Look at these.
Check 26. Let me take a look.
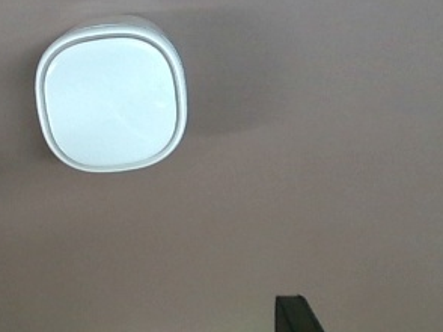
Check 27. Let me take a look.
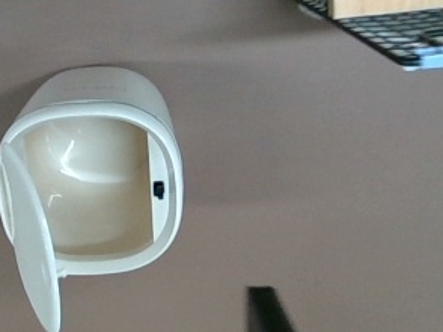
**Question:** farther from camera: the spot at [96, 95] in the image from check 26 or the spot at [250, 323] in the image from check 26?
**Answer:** Looking at the spot at [96, 95] in the image from check 26 and the spot at [250, 323] in the image from check 26, the one further back is the spot at [250, 323] in the image from check 26.

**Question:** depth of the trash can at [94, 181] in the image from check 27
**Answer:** The camera's distance to the trash can at [94, 181] in the image from check 27 comes out to 54.0 centimetres.

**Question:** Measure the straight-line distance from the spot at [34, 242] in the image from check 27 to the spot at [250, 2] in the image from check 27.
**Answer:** Between the spot at [34, 242] in the image from check 27 and the spot at [250, 2] in the image from check 27, the distance is 27.3 centimetres.

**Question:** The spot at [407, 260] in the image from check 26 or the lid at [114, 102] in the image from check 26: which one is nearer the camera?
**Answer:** Between the spot at [407, 260] in the image from check 26 and the lid at [114, 102] in the image from check 26, the one closer to the camera is the lid at [114, 102] in the image from check 26.

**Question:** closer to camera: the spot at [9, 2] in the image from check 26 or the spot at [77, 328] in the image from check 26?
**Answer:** For the spot at [9, 2] in the image from check 26 versus the spot at [77, 328] in the image from check 26, closer to the camera is the spot at [9, 2] in the image from check 26.

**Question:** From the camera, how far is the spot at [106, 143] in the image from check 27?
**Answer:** In camera coordinates, the spot at [106, 143] in the image from check 27 has a depth of 52.8 centimetres.

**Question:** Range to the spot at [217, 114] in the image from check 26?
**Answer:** The depth of the spot at [217, 114] in the image from check 26 is 66.5 centimetres.

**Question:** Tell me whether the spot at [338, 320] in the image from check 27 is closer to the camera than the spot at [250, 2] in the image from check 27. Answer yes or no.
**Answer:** no

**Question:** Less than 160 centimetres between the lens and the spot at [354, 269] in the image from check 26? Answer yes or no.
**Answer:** yes

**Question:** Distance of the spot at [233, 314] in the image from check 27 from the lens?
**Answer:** The estimated depth of the spot at [233, 314] in the image from check 27 from the camera is 64.3 centimetres.

